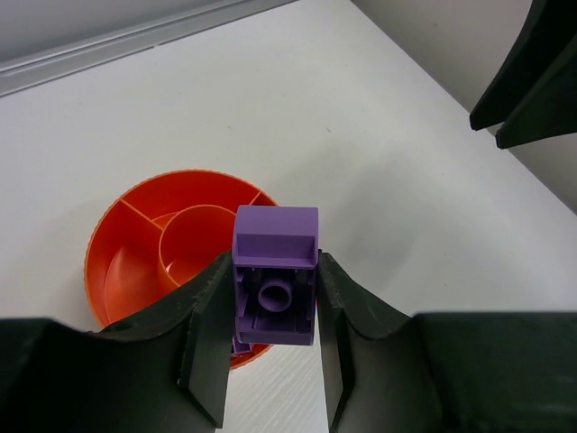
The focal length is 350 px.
Of the spot at (31, 47) and the spot at (306, 274), the more remote from the camera is the spot at (31, 47).
The z-distance from the camera to the spot at (532, 234) is 0.521 m.
Looking through the camera, the spot at (52, 295) is about 0.287 m away.
The straight-line distance between the spot at (306, 274) and the spot at (52, 295) is 0.256 m.
Between the spot at (28, 43) and the spot at (531, 187), the one lying at greater depth is the spot at (531, 187).
The spot at (233, 271) has a depth from the camera of 0.129 m.
